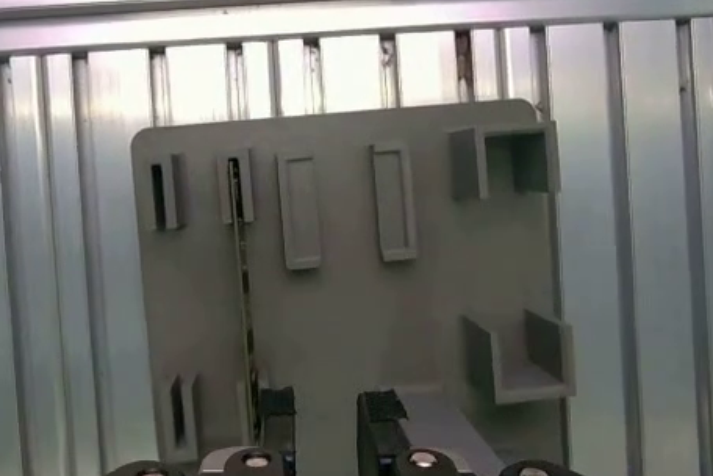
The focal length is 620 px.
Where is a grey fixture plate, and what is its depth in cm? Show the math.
Location: (382, 263)
Edge pixels: (148, 339), (555, 307)
Span in pixels = sqrt((555 - 148)^2 + (339 - 307)^2) = 408 px
True span ≈ 20.8 cm
Distance from the camera = focal length * true span / span in pixels = 620 * 20.8 / 408 = 31.6 cm
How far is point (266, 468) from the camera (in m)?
0.107
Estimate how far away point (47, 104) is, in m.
0.317
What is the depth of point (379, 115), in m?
0.312
